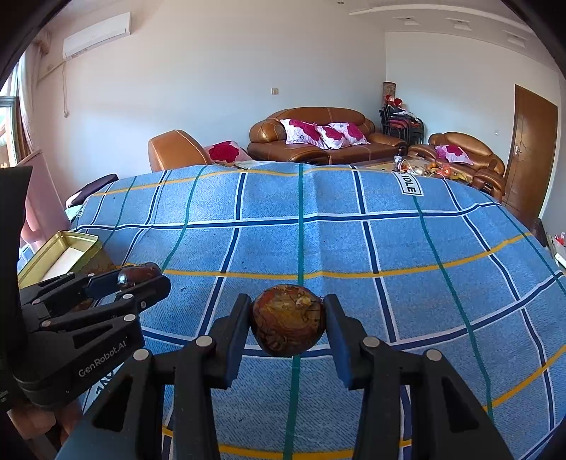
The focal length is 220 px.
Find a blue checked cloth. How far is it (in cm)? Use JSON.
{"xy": [441, 269], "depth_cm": 18.7}
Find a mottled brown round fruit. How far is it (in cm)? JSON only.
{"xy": [287, 323], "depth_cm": 9.9}
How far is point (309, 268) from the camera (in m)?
0.212
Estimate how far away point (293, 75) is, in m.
2.247
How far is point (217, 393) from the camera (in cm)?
11.9
